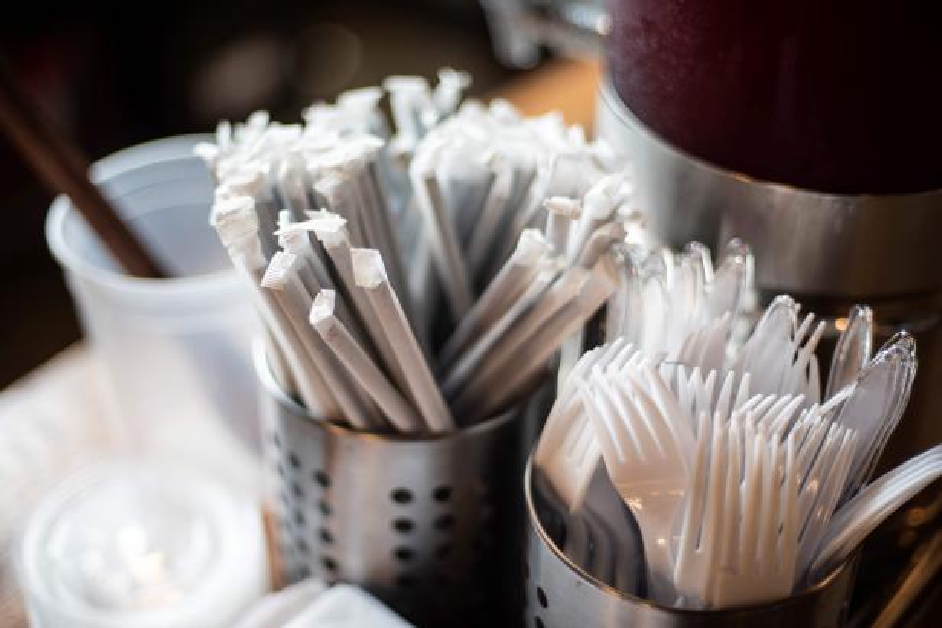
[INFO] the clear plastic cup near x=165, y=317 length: 14.5 centimeters
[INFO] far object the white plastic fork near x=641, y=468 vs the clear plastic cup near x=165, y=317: The clear plastic cup
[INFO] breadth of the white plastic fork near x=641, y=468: 2.3 centimeters
